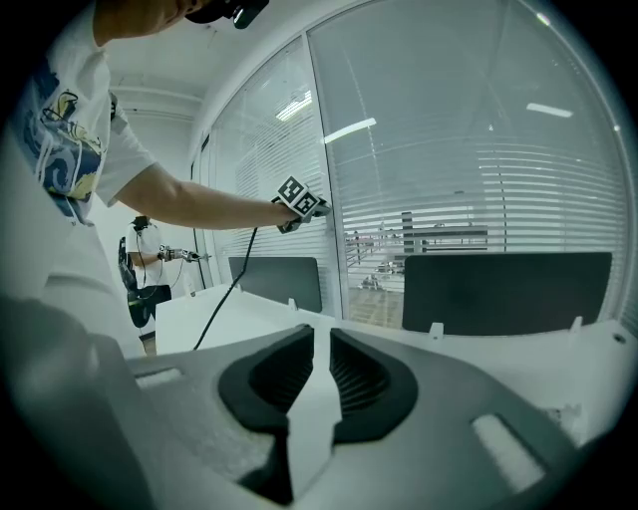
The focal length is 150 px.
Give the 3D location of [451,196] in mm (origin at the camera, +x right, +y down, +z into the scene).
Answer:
(347, -151, 310)

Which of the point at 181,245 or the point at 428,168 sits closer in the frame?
the point at 428,168

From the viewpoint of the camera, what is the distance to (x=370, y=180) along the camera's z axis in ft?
1.41

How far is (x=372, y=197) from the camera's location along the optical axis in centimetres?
43.7

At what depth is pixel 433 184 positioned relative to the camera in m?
0.33

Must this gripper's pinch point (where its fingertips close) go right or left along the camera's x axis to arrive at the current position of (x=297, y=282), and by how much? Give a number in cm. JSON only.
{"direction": "left", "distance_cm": 8.7}

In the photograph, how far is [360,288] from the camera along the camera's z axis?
499mm

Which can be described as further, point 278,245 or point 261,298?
point 261,298

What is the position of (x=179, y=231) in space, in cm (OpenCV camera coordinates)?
(-189.2, -30.1, 159.3)

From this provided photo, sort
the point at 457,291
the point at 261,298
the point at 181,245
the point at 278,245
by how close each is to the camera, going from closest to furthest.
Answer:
the point at 457,291
the point at 278,245
the point at 261,298
the point at 181,245

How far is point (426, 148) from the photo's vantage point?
12.52 inches

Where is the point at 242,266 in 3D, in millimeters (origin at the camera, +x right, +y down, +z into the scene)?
(-479, 79, 874)

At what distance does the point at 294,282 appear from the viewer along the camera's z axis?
63.3cm

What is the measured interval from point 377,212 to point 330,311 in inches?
15.76

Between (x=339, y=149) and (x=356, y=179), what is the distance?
0.13m

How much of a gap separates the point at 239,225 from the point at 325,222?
305 millimetres

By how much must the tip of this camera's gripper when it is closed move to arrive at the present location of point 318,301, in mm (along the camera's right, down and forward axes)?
(2, 134, 470)

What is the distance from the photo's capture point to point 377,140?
1.281 feet

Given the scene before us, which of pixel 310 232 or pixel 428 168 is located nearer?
pixel 428 168

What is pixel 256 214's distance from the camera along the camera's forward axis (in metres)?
0.31

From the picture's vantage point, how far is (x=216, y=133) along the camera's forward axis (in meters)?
0.99

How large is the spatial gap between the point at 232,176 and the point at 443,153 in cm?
110.0

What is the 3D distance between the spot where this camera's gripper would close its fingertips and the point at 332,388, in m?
0.29

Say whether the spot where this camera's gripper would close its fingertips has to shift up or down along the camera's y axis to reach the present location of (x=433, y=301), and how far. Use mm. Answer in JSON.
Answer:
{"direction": "down", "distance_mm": 76}

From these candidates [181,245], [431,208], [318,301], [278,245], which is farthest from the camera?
[181,245]

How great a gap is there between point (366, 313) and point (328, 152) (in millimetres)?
588

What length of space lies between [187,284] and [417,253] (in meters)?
1.34
